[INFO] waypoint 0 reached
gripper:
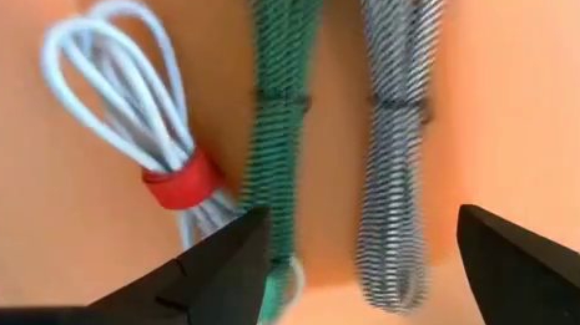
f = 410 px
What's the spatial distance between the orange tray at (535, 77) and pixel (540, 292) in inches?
Somewhere around 3.3 in.
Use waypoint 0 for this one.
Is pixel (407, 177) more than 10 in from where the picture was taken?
No
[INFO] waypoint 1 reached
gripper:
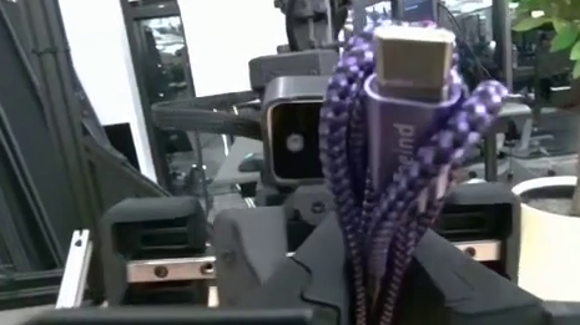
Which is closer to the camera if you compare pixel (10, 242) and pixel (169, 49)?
Should be pixel (10, 242).
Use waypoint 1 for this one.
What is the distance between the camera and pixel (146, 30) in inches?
The camera is 132.1 in from pixel (146, 30).
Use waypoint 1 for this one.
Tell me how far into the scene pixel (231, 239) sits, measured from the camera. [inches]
It's about 6.8 in away.
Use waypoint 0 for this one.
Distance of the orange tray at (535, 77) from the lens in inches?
4.9 in or so.
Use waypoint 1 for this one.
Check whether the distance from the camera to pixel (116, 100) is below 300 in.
Yes
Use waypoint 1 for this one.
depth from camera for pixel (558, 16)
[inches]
Approximately 13.4 in.
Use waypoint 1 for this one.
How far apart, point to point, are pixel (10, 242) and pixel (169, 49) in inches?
I'd say 70.1 in.
